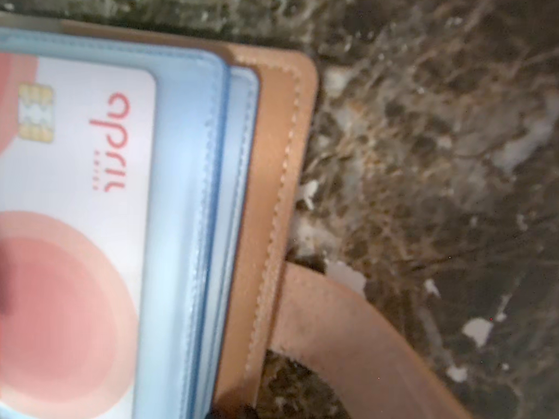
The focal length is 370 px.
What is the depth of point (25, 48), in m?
0.075
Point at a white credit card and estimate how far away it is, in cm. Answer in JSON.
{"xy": [41, 125], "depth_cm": 7.6}
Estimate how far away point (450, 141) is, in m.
0.074
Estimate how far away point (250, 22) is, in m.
0.078
